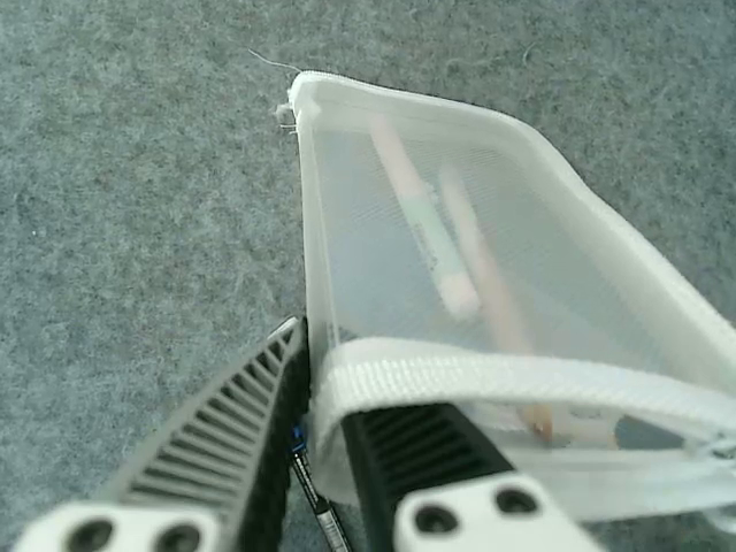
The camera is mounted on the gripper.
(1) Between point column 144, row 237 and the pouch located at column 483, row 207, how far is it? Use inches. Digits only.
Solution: 6.6
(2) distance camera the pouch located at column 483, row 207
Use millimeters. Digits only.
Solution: 264
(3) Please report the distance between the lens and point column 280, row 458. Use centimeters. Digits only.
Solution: 9.2
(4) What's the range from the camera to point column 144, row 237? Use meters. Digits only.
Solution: 0.246
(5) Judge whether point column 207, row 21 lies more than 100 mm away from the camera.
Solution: Yes
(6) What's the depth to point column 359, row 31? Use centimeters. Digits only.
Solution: 25.9
